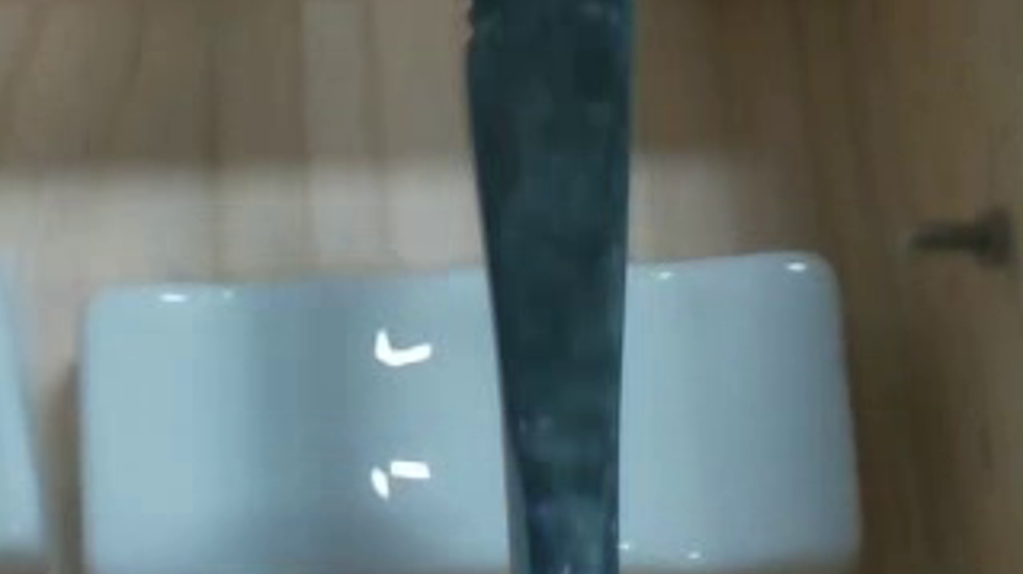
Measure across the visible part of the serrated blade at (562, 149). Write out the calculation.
True size ≈ 1.4 cm
Opposite edges: (476, 149), (630, 149)
Size in the image = 630 - 476 = 154 px
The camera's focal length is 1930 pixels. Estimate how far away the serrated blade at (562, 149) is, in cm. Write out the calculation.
Depth = focal length · true size / size in the image = 1930 · 1.4 / 154 = 17.5 cm
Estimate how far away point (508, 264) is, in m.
0.174
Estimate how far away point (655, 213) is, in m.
0.287
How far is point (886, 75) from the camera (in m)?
0.282
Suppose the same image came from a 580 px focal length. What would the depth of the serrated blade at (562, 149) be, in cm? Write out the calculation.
Depth = focal length · true size / size in the image = 580 · 1.4 / 154 = 5.3 cm
